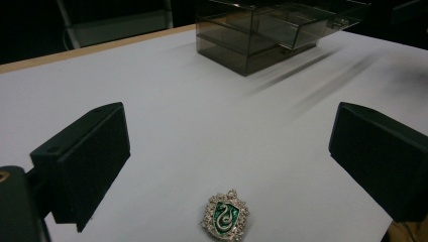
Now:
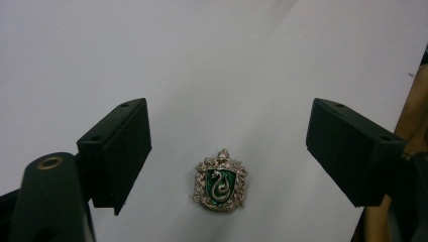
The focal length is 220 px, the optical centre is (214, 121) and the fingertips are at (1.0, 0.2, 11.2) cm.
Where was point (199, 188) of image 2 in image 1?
[208, 215]
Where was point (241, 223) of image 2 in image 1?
out of view
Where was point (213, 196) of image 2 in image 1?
[217, 224]
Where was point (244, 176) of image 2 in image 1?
[246, 215]
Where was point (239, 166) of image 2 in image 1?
[243, 205]
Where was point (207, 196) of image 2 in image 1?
[213, 223]
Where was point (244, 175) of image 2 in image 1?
[246, 214]
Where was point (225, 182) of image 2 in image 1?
[229, 215]
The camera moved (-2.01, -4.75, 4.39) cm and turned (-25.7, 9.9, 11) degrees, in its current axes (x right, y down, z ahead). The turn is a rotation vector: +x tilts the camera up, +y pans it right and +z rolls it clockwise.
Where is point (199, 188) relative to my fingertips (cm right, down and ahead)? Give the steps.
Same point in image 1: (208, 215)
Lens distortion: small
With the camera's turn undone = (208, 215) rotated by (25.7, -9.9, -11) degrees = (179, 115)
Shift in y = 115 - 188 = -73 px
Pixels from centre = 115 - 121 = -6 px
Depth = (focal length * move down - pixels from centre * move ahead) / shift = (220 * (-4.75) - (-6) * 4.39) / (-73) = (-1045 - (-26.34)) / (-73) = -1018.66 / (-73) = 14.0 cm
Right of the camera = (x - centre x) * depth / focal length = (199 - 214) * 14.0 / 220 = -1.0 cm
Down from the camera = (y - centre y) * depth / focal length = (188 - 121) * 14.0 / 220 = 4.3 cm
Offset = (right, down, depth) - fingertips = (-1.0, 4.3, 14.0) - (1.0, 0.2, 11.2) = (-2.0, 4.1, 2.8) cm
Between the fingers? no
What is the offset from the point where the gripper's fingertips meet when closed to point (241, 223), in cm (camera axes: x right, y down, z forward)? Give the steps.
Same point in image 1: out of view, so can't triangulate
Estimated depth ≈ 14.1 cm
Right of the camera = (x - centre x) * depth / focal length = (241 - 214) * 14.1 / 220 = 1.7 cm
Down from the camera = (y - centre y) * depth / focal length = (223 - 121) * 14.1 / 220 = 6.5 cm
Offset = (right, down, depth) - fingertips = (1.7, 6.5, 14.1) - (1.0, 0.2, 11.2) = (0.7, 6.3, 2.9) cm
Between the fingers? no
